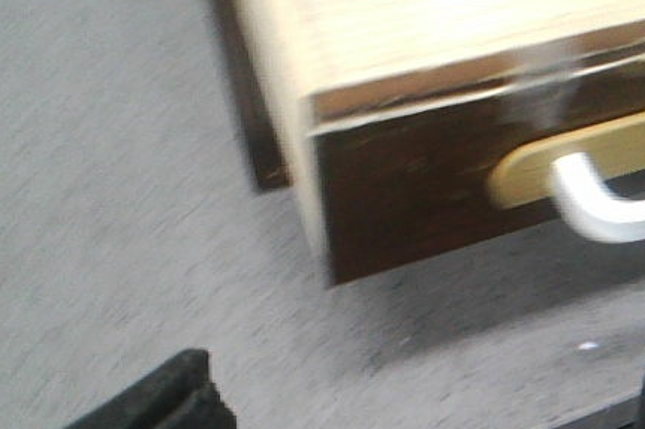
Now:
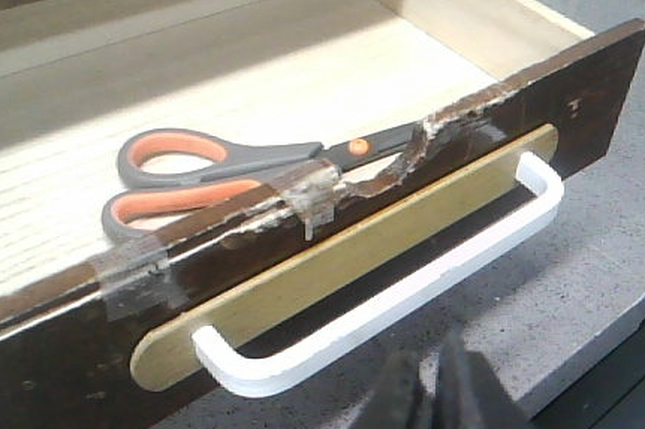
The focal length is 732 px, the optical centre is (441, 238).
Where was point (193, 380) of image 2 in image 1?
[530, 208]
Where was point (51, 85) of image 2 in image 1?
out of view
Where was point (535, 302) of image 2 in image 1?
out of view
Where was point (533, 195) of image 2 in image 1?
out of view
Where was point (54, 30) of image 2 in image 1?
out of view
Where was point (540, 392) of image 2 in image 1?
out of view
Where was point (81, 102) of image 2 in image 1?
out of view
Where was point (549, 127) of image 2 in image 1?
out of view
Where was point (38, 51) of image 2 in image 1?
out of view
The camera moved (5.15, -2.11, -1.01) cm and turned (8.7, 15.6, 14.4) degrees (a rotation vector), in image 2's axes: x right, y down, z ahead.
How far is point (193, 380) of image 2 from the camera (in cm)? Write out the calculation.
In image 1: (530, 208)
Lens distortion: small
Corrected for the turn = (530, 208) rotated by (-8.7, -15.6, -14.4) degrees = (335, 323)
Disparity in x = 335 − 193 = 142 px
Pixels from centre = 335 − 441 = -106 px
Depth = (focal length × move right − pixels from centre × move ahead) ÷ disparity = (732 × 5.15 − (-106) × (-1.01)) ÷ 142 = (3769.8 − 107.06) ÷ 142 = 3662.74 ÷ 142 = 25.8 cm
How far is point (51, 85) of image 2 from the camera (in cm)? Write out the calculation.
In image 1: out of view, so can't triangulate
Depth by eye ≈ 37.9 cm
